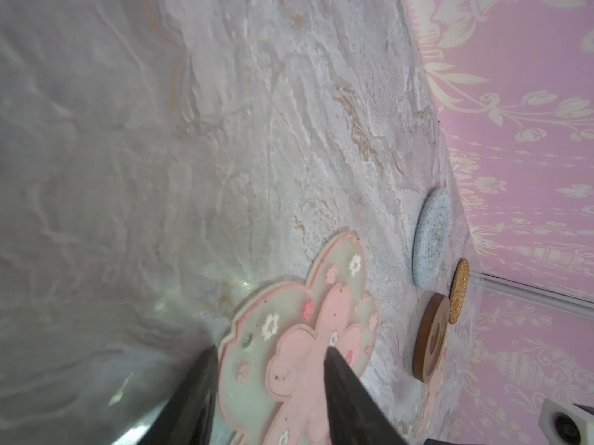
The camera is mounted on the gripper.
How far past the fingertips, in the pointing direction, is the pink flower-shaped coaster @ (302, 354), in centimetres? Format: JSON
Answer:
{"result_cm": 2.8}
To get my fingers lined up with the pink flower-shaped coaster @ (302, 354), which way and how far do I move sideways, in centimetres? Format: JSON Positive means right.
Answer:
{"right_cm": 1.8}
